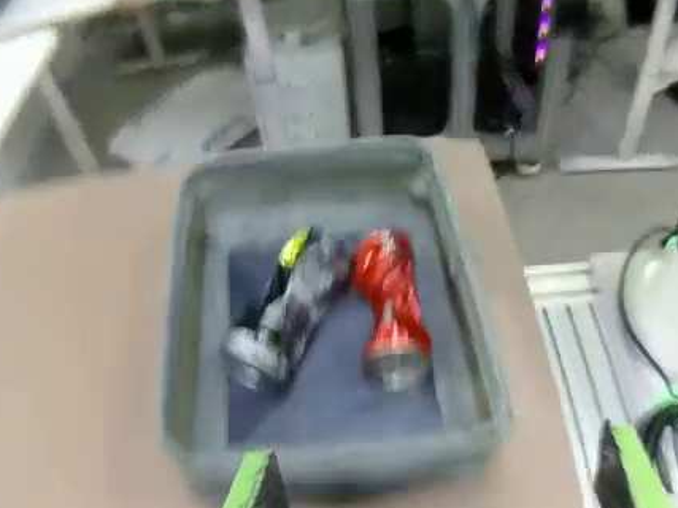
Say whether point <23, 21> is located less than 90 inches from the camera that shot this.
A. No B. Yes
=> B. Yes
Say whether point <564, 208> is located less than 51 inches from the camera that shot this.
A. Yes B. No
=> B. No
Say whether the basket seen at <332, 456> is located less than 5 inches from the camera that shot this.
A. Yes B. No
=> B. No
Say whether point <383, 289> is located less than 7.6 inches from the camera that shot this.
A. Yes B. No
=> B. No
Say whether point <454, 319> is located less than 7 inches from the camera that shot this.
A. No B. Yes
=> A. No
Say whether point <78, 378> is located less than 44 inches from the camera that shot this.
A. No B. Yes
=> B. Yes
